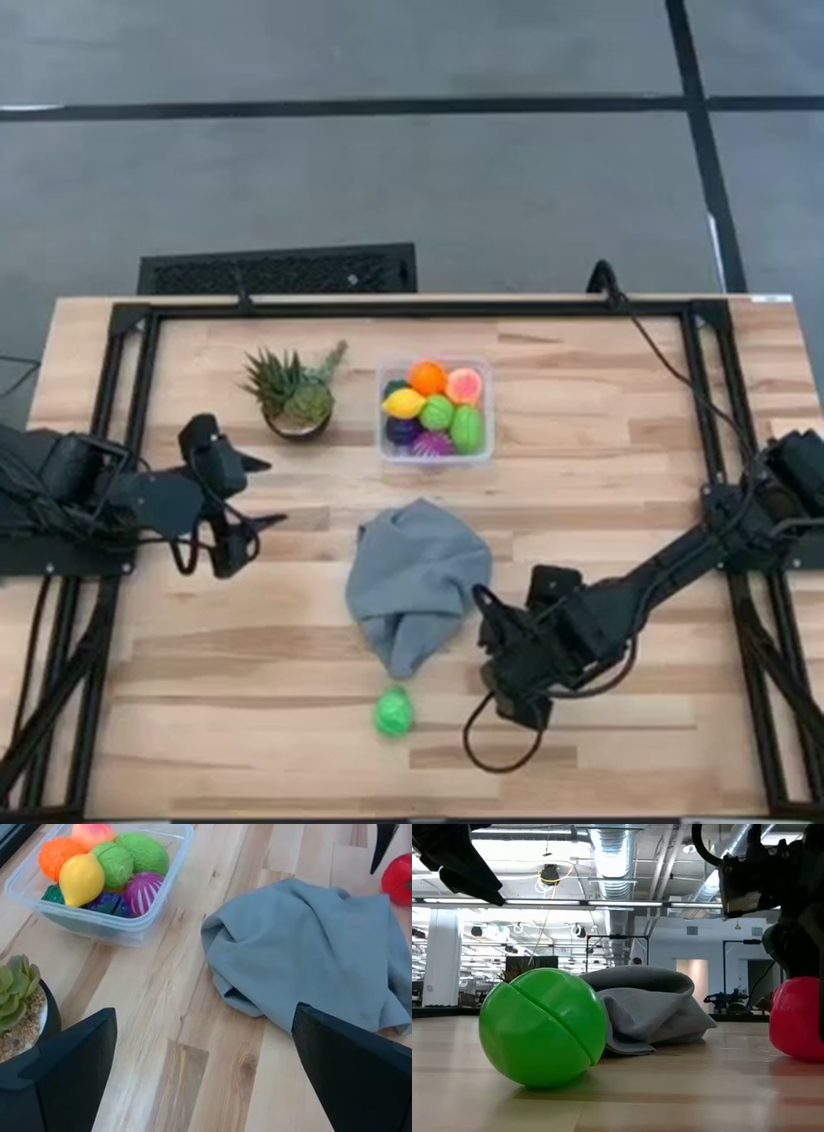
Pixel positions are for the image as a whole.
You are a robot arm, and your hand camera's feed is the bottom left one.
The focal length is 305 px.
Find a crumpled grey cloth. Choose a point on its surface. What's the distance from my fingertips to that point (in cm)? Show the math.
Where the fingertips would meet: pixel (202, 1019), depth ≈ 11.0 cm
Crumpled grey cloth: pixel (322, 955), depth ≈ 27.4 cm
Forward = object depth - fingertip depth = 27.4 - 11.0 = 16.4 cm
Right of the fingertips ≈ 12.4 cm
Down from the fingertips ≈ -2.9 cm
Total distance = sqrt(forward^2 + right^2 + down^2) = sqrt(16.4^2 + 12.4^2 + (-2.9)^2) = 20.8 cm
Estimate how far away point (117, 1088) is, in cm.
26.7
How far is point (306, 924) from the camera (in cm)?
29.2
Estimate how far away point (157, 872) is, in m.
0.365
